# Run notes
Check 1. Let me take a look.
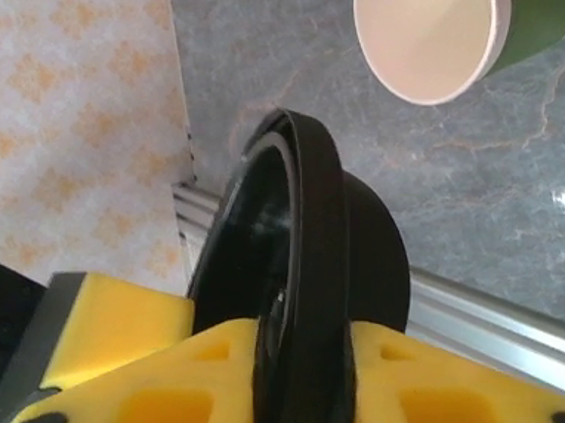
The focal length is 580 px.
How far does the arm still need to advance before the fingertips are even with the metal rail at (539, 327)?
about 0.226 m
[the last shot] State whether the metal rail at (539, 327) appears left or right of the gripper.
right
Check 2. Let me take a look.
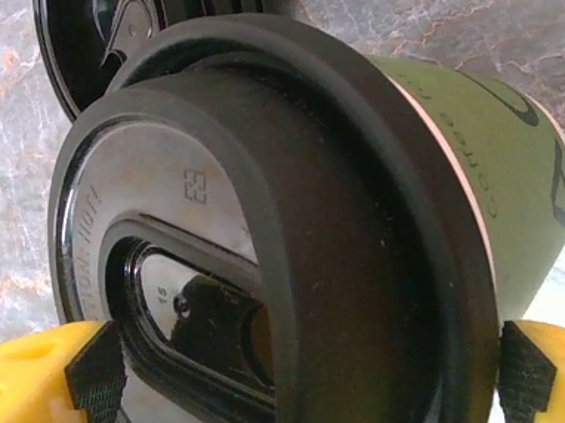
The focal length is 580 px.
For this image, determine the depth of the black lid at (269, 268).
about 0.069 m
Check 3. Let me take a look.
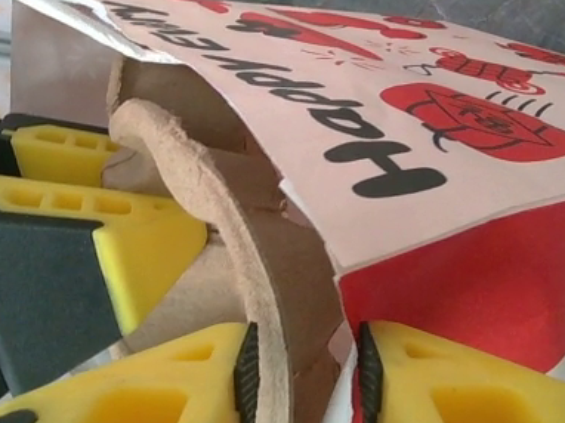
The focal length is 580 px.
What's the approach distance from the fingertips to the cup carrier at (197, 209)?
about 0.036 m
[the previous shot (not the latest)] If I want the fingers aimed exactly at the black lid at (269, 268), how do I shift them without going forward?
left 0.005 m, up 0.027 m
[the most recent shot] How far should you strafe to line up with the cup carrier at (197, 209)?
left 0.024 m
